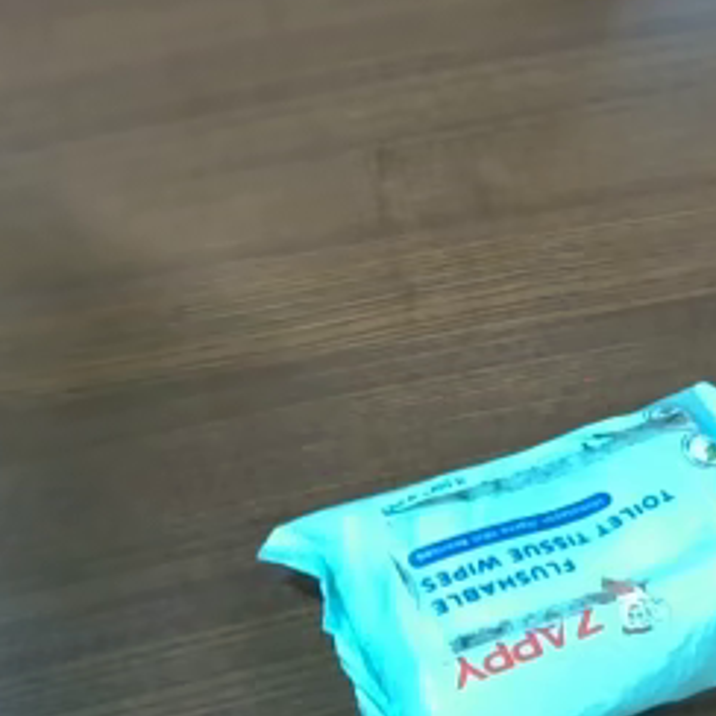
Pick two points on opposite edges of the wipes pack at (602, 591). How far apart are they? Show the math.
Physical size ≈ 6.5 cm
Edges: (538, 446), (654, 707)
Size in the image = √((654 − 538)² + (707 − 446)²) = 286 px
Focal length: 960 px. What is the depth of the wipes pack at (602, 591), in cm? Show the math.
Distance from the camera = focal length × physical size ÷ size in the image = 960 × 6.5 ÷ 286 = 21.8 cm
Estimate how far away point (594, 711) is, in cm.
19.2
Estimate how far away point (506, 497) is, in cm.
22.3
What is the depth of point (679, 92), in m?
0.378
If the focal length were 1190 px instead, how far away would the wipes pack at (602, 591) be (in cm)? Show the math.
Distance from the camera = focal length × physical size ÷ size in the image = 1190 × 6.5 ÷ 286 = 27.0 cm
